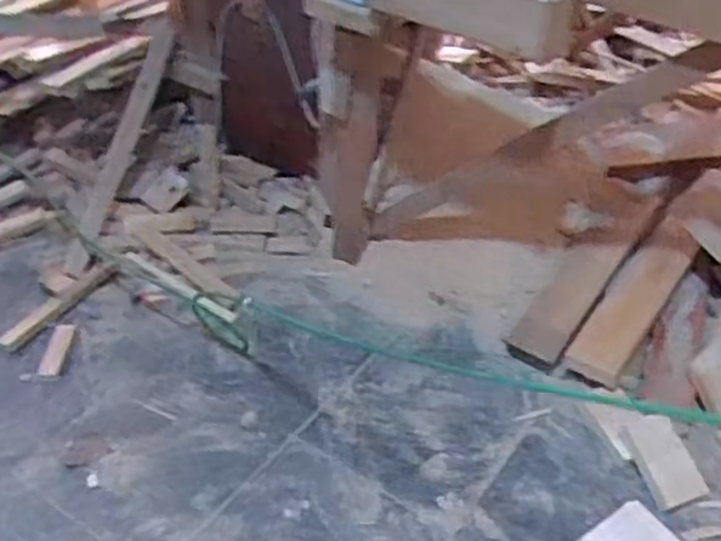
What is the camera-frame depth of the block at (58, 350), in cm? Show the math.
Edges: (69, 323), (46, 377)
True span across the line of sight ≈ 9.9 cm
Apparent span = √((69 - 46)² + (377 - 323)²) = 59 px
Focal length ≈ 810 px
Distance from the camera = focal length · true span / apparent span = 810 · 9.9 / 59 = 135.9 cm
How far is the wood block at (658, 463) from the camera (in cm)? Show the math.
Edges: (641, 417), (687, 503)
True span across the line of sight ≈ 15.9 cm
Apparent span = √((687 - 641)² + (503 - 417)²) = 98 px
Distance from the camera = focal length · true span / apparent span = 810 · 15.9 / 98 = 131.4 cm
